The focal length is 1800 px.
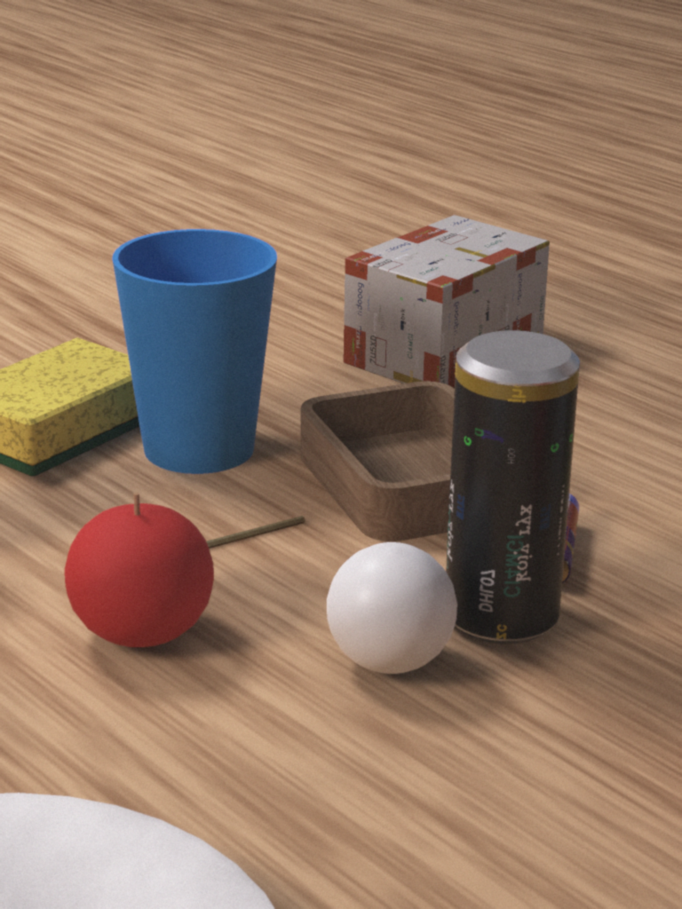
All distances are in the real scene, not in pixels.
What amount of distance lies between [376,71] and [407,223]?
450 mm

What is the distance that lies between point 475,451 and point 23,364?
0.34 metres

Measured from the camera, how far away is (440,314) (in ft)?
3.40

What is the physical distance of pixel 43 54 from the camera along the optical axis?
1.78 meters

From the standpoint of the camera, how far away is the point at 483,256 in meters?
1.07

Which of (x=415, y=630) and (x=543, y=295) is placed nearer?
(x=415, y=630)

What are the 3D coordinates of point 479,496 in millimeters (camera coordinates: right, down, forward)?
(60, 18, 782)

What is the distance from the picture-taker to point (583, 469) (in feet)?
3.20

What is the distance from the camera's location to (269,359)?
1.10 metres

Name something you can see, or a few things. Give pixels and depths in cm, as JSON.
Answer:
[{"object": "sponge", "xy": [64, 405], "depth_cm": 96.0}, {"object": "tray", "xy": [389, 451], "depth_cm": 98.3}]

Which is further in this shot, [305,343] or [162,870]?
[305,343]

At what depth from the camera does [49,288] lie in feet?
3.95

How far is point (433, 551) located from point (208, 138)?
0.73 metres

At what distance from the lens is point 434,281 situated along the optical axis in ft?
3.39

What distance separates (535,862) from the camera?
2.219ft

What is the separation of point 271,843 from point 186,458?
31.4 centimetres

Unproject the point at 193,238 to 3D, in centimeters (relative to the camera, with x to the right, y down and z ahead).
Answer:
(-8.0, -11.7, 97.6)

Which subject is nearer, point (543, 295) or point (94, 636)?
point (94, 636)
